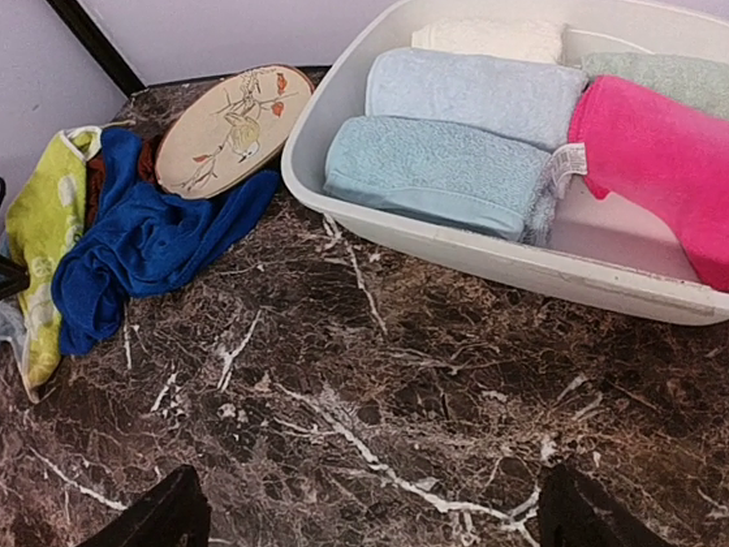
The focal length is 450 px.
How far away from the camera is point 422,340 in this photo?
294 millimetres

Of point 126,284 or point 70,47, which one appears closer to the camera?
point 126,284

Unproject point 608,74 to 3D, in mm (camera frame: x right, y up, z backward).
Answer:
(170, 138, -258)

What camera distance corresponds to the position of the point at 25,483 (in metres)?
0.340

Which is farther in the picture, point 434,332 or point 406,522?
point 434,332

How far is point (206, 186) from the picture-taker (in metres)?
0.427

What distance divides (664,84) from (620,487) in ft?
0.927

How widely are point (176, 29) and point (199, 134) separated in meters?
0.219

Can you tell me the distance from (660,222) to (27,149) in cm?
82.3

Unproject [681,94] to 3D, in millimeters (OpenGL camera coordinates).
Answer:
(237, 134, -257)

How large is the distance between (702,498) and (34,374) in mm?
579

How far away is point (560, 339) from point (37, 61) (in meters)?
0.801

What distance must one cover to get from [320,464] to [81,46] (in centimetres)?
75.4

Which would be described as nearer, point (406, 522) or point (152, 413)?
point (406, 522)

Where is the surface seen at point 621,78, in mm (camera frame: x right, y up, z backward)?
(178, 135, -253)

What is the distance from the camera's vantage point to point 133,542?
0.062 meters

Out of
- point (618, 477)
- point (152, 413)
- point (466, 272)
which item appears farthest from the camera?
point (152, 413)

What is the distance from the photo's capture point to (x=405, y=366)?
288 millimetres

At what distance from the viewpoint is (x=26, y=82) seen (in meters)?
0.523

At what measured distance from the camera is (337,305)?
32.8 centimetres

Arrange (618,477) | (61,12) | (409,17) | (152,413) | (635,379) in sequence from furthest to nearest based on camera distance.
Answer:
(61,12)
(409,17)
(152,413)
(635,379)
(618,477)

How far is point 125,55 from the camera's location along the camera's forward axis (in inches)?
25.07

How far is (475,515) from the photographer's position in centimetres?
22.9
